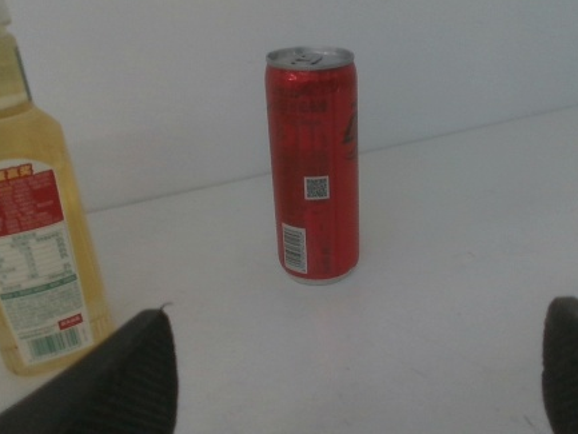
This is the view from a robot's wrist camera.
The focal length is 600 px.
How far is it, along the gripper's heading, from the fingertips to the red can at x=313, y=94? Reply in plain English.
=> Something like 23.5 centimeters.
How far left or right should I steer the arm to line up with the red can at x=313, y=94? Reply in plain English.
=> It comes to 1.8 centimeters to the left.
